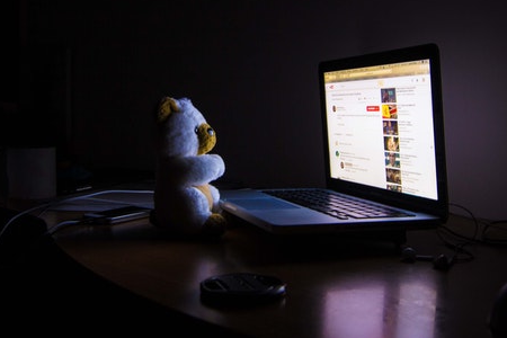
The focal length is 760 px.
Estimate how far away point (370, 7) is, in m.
1.187
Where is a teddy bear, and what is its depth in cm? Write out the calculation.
Location: (186, 171)
Edges: (177, 98), (194, 236)
Size in pixels = √((194 - 177)² + (236 - 98)²) = 139 px
Actual size ≈ 17.7 cm
Depth = focal length × actual size / size in pixels = 760 × 17.7 / 139 = 96.8 cm
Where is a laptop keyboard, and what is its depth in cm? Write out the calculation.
Location: (336, 204)
Edges: (263, 190), (410, 215)
Size in pixels = √((410 - 263)² + (215 - 190)²) = 149 px
Actual size ≈ 19.5 cm
Depth = focal length × actual size / size in pixels = 760 × 19.5 / 149 = 99.5 cm
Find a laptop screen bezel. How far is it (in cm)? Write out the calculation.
Location: (437, 129)
Edges: (381, 52), (410, 210)
Size in pixels = √((410 - 381)² + (210 - 52)²) = 161 px
Actual size ≈ 19.7 cm
Depth = focal length × actual size / size in pixels = 760 × 19.7 / 161 = 93.0 cm
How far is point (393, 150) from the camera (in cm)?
97.5
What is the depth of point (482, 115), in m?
1.055
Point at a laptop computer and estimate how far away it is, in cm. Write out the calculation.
Location: (367, 152)
Edges: (293, 233), (439, 60)
Size in pixels = √((439 - 293)² + (233 - 60)²) = 226 px
Actual size ≈ 29.2 cm
Depth = focal length × actual size / size in pixels = 760 × 29.2 / 226 = 98.2 cm
